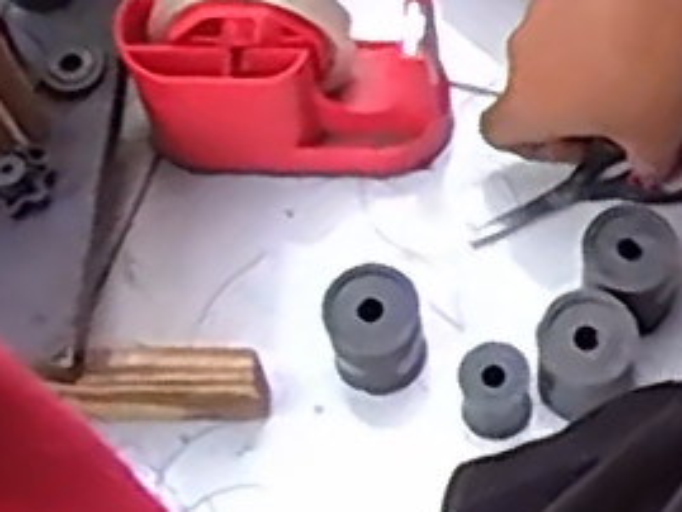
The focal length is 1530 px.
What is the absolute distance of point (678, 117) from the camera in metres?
0.62

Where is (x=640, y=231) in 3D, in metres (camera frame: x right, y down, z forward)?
(0.132, -0.010, 0.667)

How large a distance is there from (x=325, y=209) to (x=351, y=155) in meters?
0.03

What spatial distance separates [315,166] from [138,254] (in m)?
0.10

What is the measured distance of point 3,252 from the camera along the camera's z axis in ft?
2.19

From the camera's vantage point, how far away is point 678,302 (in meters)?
0.70

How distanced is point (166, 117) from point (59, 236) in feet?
0.26

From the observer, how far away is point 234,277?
73.0 centimetres

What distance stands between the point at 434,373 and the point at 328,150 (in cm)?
11.7

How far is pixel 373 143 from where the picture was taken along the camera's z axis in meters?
0.73

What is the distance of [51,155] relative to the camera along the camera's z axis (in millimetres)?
682

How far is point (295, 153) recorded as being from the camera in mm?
736

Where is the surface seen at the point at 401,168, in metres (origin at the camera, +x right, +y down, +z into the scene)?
(0.030, -0.043, 0.745)

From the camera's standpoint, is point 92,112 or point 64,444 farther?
point 92,112

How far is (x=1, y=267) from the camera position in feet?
2.17

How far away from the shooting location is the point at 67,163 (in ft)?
2.25

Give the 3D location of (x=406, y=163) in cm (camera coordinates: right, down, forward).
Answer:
(3.2, -4.5, 74.4)

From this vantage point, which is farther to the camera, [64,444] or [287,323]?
[287,323]

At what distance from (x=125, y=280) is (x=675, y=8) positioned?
12.01 inches
